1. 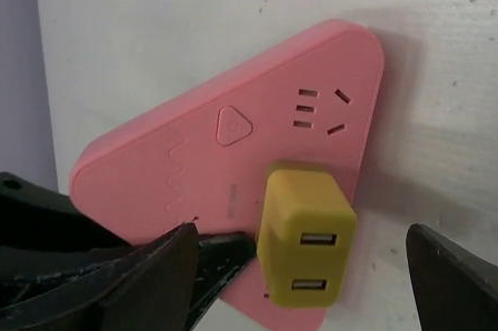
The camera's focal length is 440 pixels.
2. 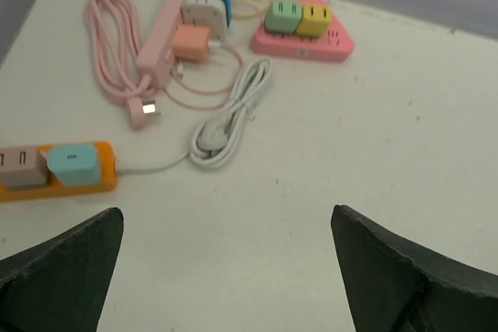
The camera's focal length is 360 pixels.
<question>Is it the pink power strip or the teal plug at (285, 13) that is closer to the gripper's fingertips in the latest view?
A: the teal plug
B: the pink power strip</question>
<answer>B</answer>
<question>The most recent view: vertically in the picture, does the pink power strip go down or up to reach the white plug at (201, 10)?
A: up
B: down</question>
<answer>A</answer>
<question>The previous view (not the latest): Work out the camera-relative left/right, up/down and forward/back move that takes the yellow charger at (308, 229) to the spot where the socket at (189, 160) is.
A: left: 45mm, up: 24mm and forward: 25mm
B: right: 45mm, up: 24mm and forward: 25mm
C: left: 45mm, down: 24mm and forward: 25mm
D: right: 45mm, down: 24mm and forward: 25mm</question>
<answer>A</answer>
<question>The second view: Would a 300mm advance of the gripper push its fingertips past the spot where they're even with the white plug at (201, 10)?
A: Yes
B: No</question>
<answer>B</answer>
